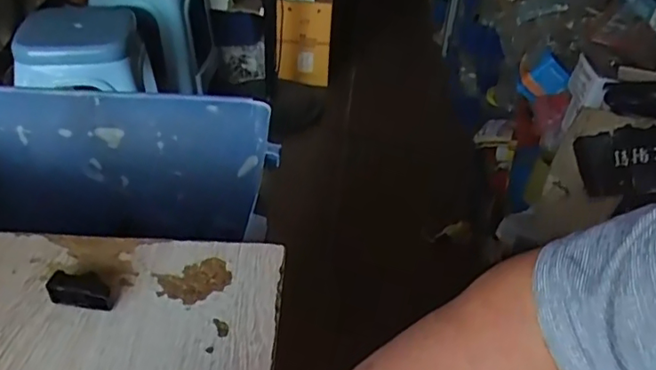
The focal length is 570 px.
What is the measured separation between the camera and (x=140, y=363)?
0.407 m

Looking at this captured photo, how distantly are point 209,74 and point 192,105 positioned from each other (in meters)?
1.162

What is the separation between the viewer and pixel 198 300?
450 mm

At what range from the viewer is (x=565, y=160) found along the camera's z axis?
0.908 m

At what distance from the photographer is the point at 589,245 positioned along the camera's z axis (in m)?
0.301

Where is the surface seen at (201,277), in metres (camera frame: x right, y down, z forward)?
(-0.104, 0.076, 0.467)

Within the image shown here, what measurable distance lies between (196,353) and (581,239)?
0.890ft

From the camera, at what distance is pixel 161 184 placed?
861 millimetres

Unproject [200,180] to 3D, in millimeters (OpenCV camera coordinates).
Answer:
(-193, -7, 860)

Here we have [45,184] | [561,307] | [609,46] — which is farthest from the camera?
[609,46]

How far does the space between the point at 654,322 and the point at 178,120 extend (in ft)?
2.160

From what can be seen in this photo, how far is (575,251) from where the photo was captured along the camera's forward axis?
0.988 feet

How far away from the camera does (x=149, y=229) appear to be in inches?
36.44

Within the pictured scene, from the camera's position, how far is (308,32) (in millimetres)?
2016

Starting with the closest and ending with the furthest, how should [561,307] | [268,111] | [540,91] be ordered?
[561,307] → [268,111] → [540,91]

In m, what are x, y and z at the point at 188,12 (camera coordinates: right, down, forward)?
(-0.410, -0.510, 1.680)

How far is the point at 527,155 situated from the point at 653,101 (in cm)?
45.9

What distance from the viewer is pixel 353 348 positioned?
2046 millimetres

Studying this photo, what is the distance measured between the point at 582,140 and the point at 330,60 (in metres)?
1.370

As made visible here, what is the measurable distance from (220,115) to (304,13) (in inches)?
49.93

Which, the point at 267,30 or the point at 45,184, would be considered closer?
the point at 45,184

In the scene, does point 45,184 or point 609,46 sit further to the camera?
point 609,46
